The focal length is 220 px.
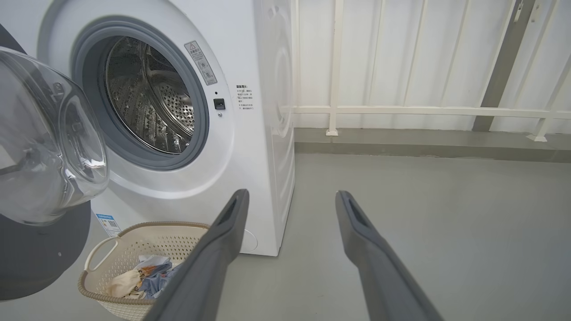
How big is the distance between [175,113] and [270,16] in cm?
44.2

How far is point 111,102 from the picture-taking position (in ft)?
1.750

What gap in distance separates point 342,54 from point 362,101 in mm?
264

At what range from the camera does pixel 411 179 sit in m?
0.948

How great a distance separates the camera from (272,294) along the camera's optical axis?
53.3 cm

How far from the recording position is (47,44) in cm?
42.8

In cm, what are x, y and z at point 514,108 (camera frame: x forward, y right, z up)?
(99.1, 109.0, 23.9)

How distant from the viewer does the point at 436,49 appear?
1.002m

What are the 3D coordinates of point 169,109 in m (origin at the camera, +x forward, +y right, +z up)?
(0.691, -0.356, 0.156)

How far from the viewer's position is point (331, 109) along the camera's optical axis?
1.175m

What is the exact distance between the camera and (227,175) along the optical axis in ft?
1.622

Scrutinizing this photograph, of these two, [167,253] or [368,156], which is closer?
[167,253]

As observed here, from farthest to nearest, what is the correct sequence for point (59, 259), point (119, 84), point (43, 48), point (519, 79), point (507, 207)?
point (519, 79) → point (507, 207) → point (119, 84) → point (43, 48) → point (59, 259)

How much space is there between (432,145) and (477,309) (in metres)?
0.811

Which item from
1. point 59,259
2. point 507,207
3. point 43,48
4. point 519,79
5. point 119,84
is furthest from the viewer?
point 519,79

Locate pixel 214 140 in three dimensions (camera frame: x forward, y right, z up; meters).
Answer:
(0.479, -0.149, 0.040)

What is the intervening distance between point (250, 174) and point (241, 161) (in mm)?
34

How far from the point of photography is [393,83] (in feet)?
3.656

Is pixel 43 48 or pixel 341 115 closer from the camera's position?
pixel 43 48

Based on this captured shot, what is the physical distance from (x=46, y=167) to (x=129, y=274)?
32.2 centimetres

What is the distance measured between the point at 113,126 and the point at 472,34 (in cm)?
141.0

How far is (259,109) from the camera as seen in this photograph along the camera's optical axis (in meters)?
0.409
